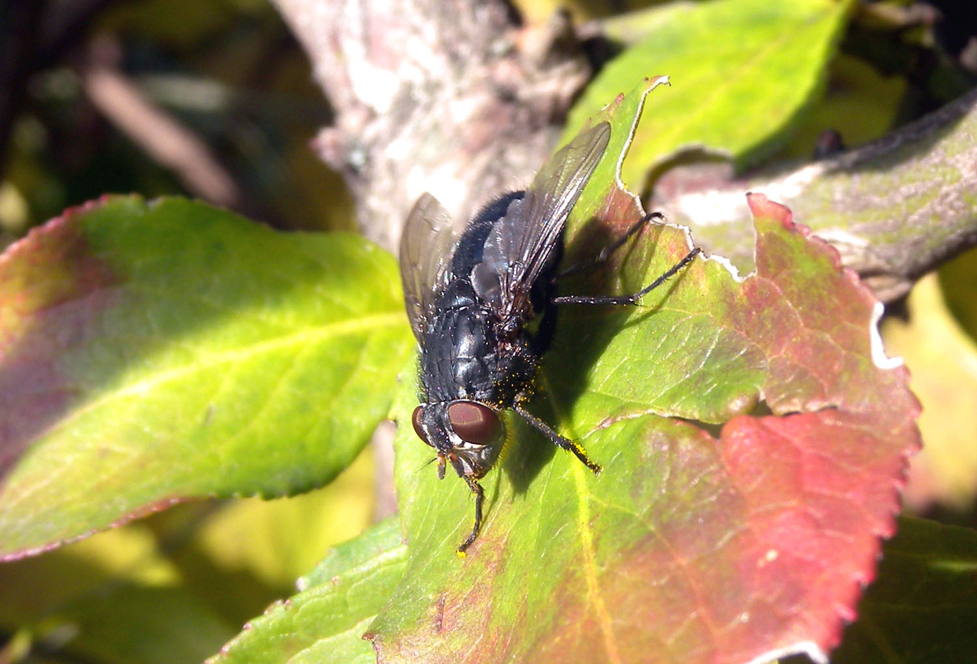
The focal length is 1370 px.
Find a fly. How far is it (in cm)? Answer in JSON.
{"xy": [496, 310], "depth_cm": 4.7}
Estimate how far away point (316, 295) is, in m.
0.052
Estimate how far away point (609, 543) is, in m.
0.036
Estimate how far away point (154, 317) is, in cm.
5.0
